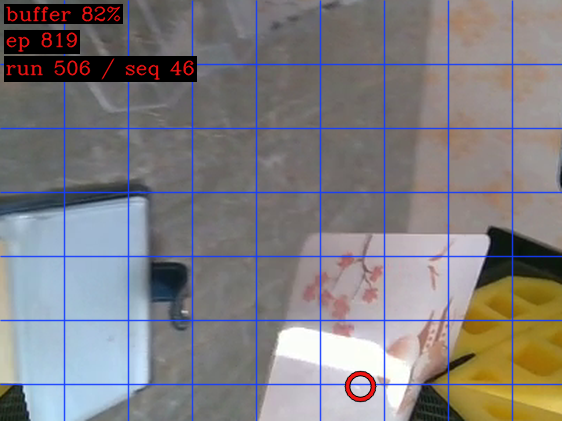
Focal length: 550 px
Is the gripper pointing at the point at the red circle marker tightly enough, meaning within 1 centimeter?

No

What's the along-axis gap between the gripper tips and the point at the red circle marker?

1.8 centimeters

